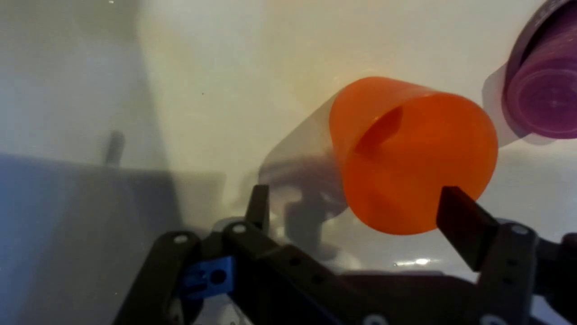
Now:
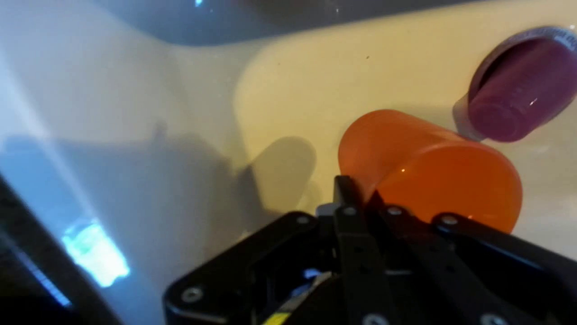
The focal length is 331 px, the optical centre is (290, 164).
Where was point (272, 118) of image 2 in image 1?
[211, 71]
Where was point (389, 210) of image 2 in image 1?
on the gripper
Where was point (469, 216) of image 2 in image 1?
moved
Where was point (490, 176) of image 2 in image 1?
moved
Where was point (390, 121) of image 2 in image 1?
moved
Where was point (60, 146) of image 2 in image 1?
out of view
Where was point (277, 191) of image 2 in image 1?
[211, 198]
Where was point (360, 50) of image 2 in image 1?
out of view
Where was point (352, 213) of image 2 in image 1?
on the gripper
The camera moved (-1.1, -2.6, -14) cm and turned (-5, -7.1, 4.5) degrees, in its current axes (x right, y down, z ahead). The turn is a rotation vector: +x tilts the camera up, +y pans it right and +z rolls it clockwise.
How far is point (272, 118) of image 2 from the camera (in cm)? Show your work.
Same point in image 1: (211, 71)
Lens distortion: small
With the camera's turn undone = (211, 71) rotated by (5, 7.1, -4.5) degrees = (244, 47)
Shift in y = 47 - 118 = -71 px
Pixels from centre = 47 - 164 = -117 px
Depth = (focal length * move down - pixels from centre * move ahead) / shift = (331 * (-2.6) - (-117) * (-14)) / (-71) = (-860.6 - 1638) / (-71) = -2498.6 / (-71) = 35.2 cm
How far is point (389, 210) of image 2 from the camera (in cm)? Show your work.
Same point in image 1: it moves with the camera, so can't triangulate
Estimated depth: about 12.9 cm
